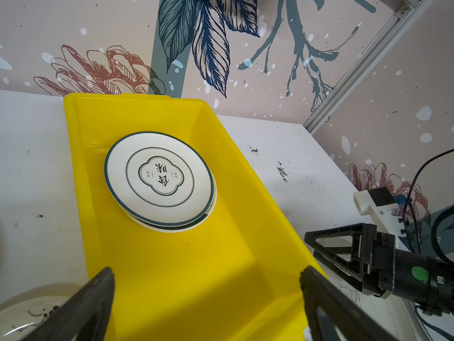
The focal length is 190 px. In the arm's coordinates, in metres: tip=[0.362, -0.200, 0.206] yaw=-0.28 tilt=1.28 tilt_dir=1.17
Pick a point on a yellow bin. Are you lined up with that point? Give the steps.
Yellow bin: at (206, 283)
Going straight down, the gripper lands at: (146, 332)
Error right in the image ~ 0.073 m
Error up in the image ~ 0.053 m
Image right, in the arm's axes = (cos(yaw), sin(yaw)) = (cos(-0.28), sin(-0.28)) = (0.961, -0.276)
Image up, in the arm's axes = (-sin(yaw), cos(yaw)) = (0.276, 0.961)
Move = error right * image right + error up * image up = 0.073 * (0.961, -0.276) + 0.053 * (0.276, 0.961) = (0.085, 0.031) m
Goal = tip + move = (0.362, -0.200) + (0.085, 0.031) = (0.447, -0.169) m
Length of the move = sqrt(0.085**2 + 0.031**2) = 0.090 m
Lined up (within 0.02 m)? 0.090 >= 0.02, so no
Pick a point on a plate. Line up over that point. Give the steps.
Plate: at (159, 181)
Going straight down, the gripper lands at: (146, 332)
Error right in the image ~ -0.020 m (measured parallel to the ground, though from here the point appears right of the landing spot)
Error up in the image ~ 0.175 m
Image right, in the arm's axes = (cos(yaw), sin(yaw)) = (cos(-0.28), sin(-0.28)) = (0.961, -0.276)
Image up, in the arm's axes = (-sin(yaw), cos(yaw)) = (0.276, 0.961)
Move = error right * image right + error up * image up = -0.020 * (0.961, -0.276) + 0.175 * (0.276, 0.961) = (0.029, 0.174) m
Goal = tip + move = (0.362, -0.200) + (0.029, 0.174) = (0.391, -0.026) m
Length of the move = sqrt(0.029**2 + 0.174**2) = 0.176 m
Lined up before the move (within 0.02 m)? 0.176 >= 0.02, so no
